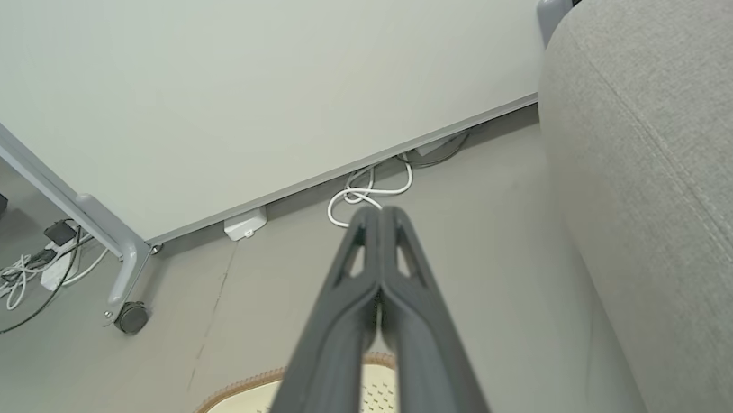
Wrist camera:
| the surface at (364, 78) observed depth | 0.744 m |
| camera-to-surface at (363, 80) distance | 0.746 m |
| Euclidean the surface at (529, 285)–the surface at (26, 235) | 1.777 m |
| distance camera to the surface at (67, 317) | 1.069 m |
